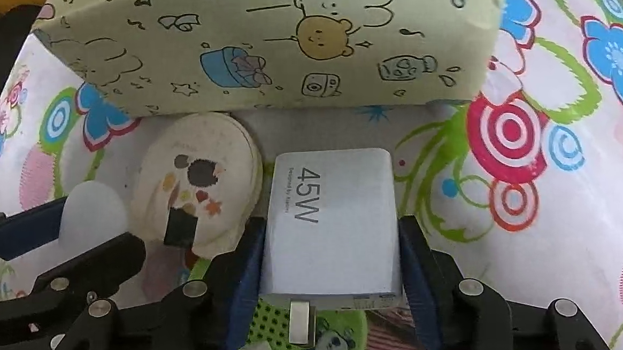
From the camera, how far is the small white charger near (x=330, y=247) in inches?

3.9 inches

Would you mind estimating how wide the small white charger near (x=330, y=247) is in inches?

1.7 inches

